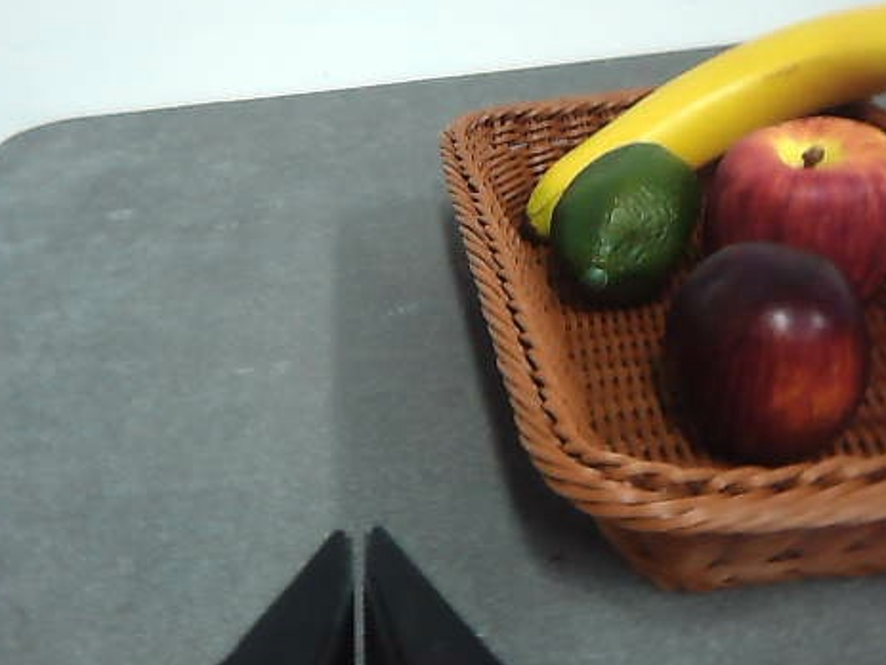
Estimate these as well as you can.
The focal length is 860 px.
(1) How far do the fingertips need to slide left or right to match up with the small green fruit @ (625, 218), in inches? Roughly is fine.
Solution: 4 inches to the right
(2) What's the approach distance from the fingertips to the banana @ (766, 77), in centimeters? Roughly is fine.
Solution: 30 centimeters
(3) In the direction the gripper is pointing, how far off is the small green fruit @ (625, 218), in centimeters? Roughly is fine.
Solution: 23 centimeters
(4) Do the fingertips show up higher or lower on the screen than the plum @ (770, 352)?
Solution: Lower
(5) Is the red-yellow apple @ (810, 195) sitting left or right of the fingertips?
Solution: Right
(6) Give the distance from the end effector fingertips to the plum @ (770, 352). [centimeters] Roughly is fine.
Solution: 18 centimeters
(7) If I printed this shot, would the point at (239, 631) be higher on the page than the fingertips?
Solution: No
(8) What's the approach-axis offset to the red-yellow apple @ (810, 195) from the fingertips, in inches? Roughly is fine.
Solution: 8 inches
